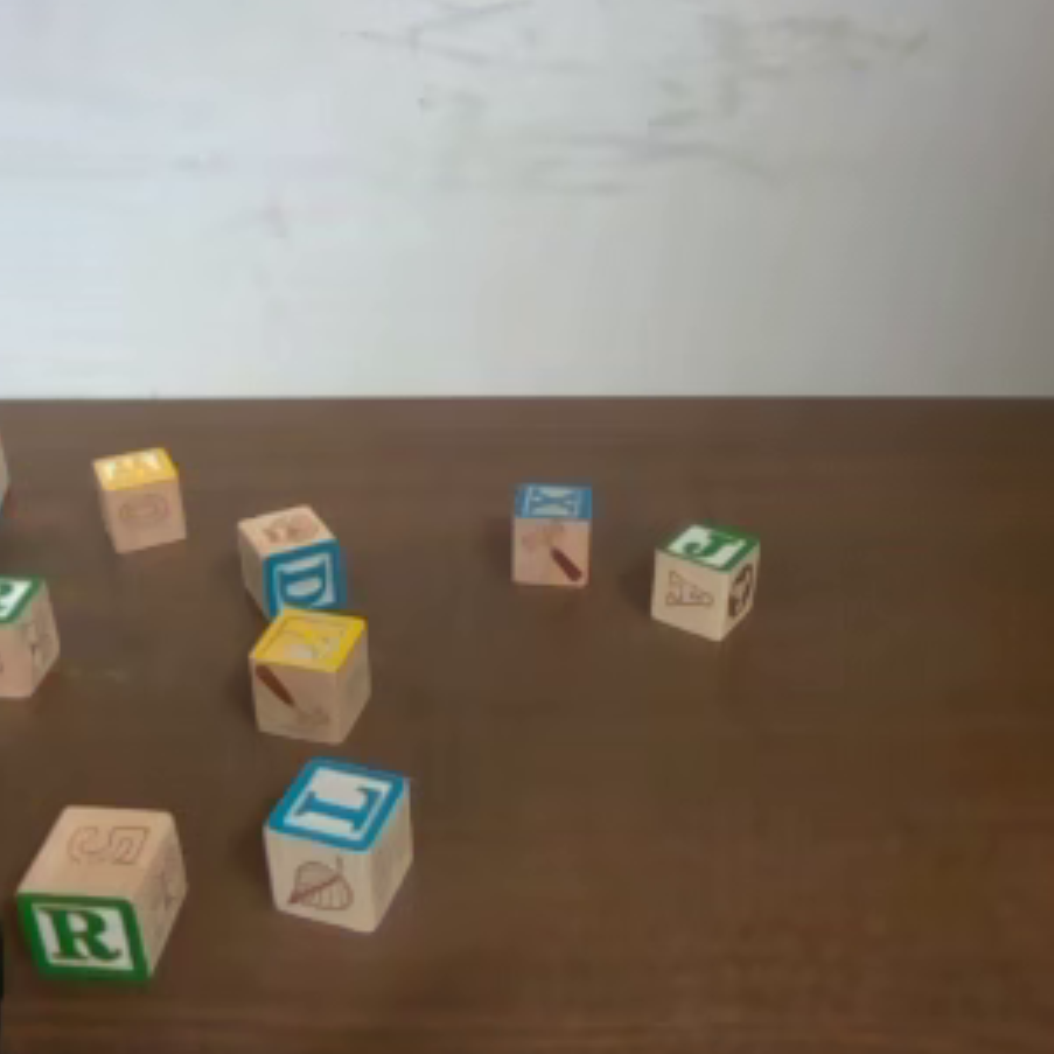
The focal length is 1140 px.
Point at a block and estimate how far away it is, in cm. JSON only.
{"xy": [337, 831], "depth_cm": 29.8}
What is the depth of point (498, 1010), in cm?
28.7
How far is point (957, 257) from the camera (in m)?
0.61
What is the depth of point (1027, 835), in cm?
34.4
